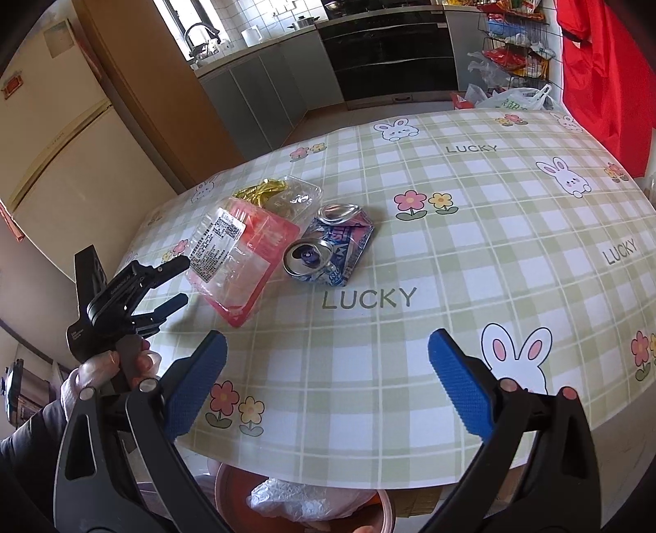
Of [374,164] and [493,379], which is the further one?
[374,164]

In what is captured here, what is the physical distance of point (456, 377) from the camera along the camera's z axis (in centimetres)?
8.1

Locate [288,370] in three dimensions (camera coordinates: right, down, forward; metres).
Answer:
(-0.039, 0.103, 0.226)

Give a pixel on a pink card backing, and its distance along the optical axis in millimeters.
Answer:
[235, 262], 269 millimeters

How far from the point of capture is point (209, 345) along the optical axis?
0.095 metres

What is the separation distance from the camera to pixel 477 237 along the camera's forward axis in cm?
24.2

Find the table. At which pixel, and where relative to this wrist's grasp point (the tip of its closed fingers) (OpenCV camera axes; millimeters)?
(492, 266), offset (165, -33, 88)

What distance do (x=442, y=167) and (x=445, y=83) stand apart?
176.3cm

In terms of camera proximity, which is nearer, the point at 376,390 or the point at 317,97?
the point at 376,390

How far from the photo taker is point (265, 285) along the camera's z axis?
0.284 meters

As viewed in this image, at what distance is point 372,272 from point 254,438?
8.22 inches

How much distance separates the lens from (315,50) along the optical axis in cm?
138.7

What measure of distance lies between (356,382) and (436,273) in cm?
13.0

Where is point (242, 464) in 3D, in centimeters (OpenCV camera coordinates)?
(-8.3, 19.5, 17.5)

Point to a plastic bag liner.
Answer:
(303, 500)

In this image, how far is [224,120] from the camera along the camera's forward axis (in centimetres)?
102.8

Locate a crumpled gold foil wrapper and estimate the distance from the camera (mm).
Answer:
(262, 190), 361 mm

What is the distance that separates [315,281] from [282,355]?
0.271ft

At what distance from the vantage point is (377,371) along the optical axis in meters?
0.200

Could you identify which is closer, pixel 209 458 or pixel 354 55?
pixel 209 458

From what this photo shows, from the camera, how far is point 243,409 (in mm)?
212

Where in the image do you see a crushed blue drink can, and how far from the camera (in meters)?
(331,246), 0.266 meters
